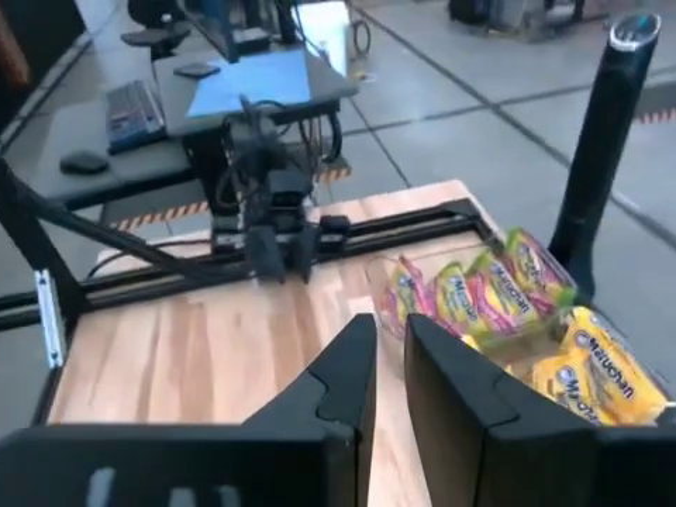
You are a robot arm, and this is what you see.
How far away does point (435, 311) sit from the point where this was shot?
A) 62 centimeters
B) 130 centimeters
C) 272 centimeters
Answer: A) 62 centimeters
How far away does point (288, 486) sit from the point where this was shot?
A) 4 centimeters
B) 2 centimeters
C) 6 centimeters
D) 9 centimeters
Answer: A) 4 centimeters
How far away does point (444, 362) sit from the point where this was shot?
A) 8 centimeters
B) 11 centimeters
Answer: A) 8 centimeters
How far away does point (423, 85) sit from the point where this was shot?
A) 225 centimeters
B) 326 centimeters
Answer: B) 326 centimeters
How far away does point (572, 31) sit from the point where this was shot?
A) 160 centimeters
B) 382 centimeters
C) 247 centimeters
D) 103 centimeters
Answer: B) 382 centimeters
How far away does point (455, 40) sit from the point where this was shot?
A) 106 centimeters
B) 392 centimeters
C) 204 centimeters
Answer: B) 392 centimeters
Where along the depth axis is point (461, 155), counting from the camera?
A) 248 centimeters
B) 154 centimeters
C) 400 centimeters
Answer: A) 248 centimeters
